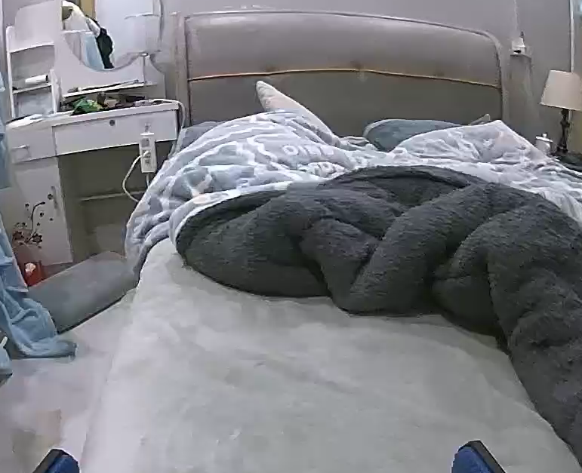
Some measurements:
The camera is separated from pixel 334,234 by 56.3 centimeters.
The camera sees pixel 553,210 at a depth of 44.2 centimeters.
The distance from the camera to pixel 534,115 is 221.4 centimeters.
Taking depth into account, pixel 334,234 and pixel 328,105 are 144.9 centimeters apart.
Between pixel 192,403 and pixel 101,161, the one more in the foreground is pixel 192,403.
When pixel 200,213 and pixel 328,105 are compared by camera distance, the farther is pixel 328,105.
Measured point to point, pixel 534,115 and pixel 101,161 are 217.4 centimeters apart.
